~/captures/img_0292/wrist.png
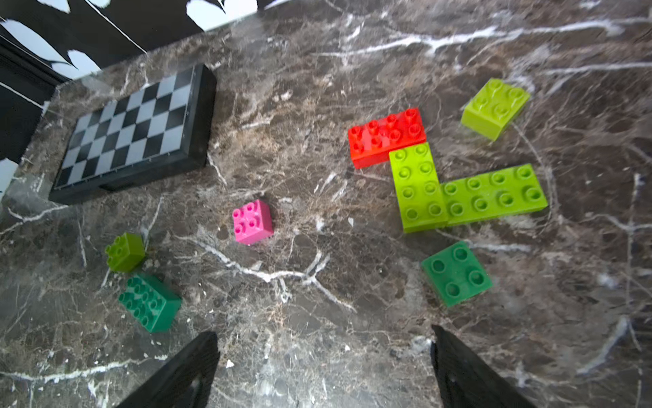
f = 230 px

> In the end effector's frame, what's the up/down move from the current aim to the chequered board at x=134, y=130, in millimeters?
Should be 38 mm up.
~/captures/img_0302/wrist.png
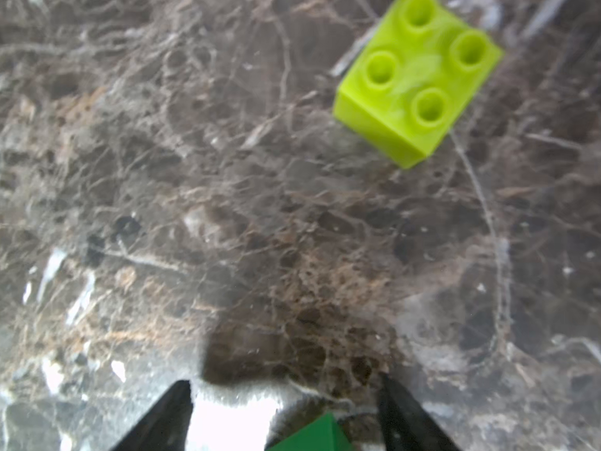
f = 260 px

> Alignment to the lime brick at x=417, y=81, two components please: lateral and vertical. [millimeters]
Shift 36 mm to the right and 92 mm up.
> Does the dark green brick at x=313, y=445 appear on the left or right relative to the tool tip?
It's right for the dark green brick at x=313, y=445.
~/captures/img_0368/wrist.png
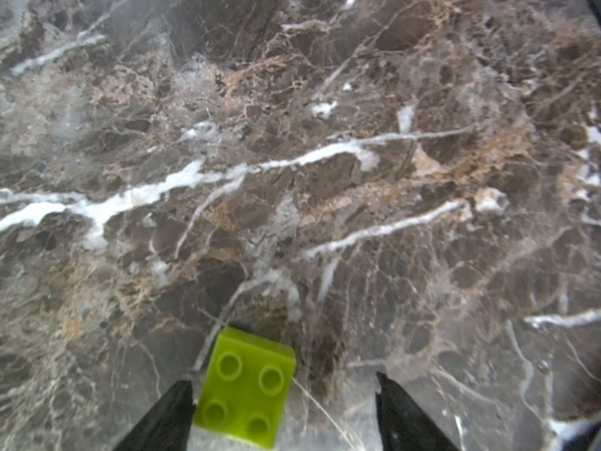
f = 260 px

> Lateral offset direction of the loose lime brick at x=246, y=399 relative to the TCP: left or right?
Left, as far as I can tell.
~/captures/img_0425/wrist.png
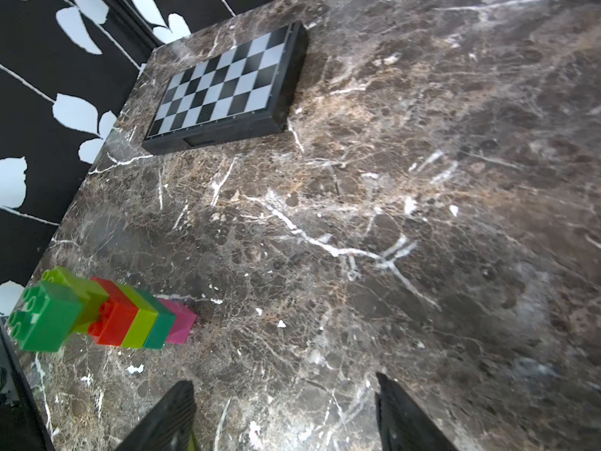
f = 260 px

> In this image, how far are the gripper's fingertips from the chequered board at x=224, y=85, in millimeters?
It measures 392 mm.
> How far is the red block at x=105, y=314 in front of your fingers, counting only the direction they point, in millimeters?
98 mm along the approach axis.
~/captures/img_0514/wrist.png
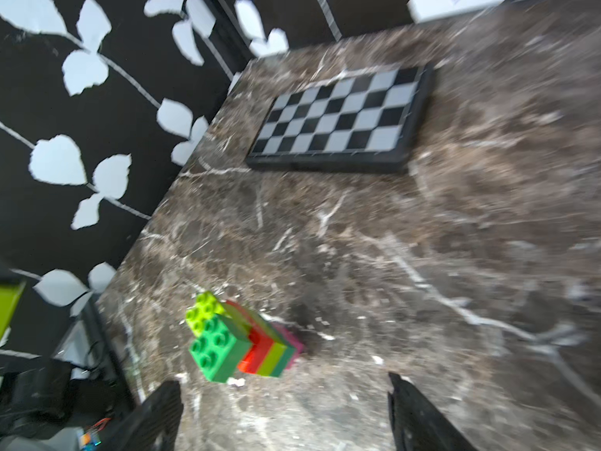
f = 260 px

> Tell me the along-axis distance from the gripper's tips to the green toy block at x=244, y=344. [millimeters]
71 mm more.
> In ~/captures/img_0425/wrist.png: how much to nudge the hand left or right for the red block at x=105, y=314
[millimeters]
Best guess: 141 mm to the left.
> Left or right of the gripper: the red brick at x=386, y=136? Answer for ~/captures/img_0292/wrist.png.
Right, as far as I can tell.
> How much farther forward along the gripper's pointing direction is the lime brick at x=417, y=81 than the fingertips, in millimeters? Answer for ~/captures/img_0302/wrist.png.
I'd say 20 mm.
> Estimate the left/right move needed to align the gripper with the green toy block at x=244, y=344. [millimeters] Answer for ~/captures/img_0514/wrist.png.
28 mm to the left, more or less.
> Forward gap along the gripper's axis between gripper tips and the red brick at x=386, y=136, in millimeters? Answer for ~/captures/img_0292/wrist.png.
Estimated 148 mm.
